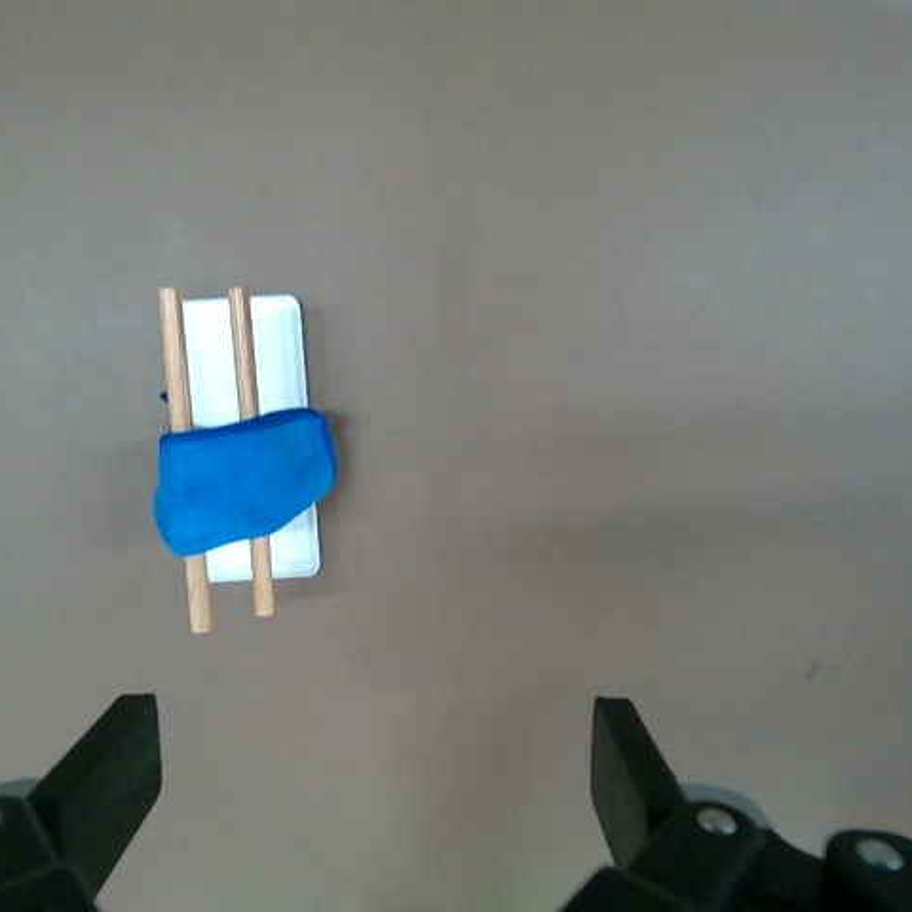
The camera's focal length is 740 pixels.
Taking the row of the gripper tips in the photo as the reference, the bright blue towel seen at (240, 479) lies above it.
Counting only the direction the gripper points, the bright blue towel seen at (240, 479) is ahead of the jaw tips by 36.5 cm.
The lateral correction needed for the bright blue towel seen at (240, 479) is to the left.
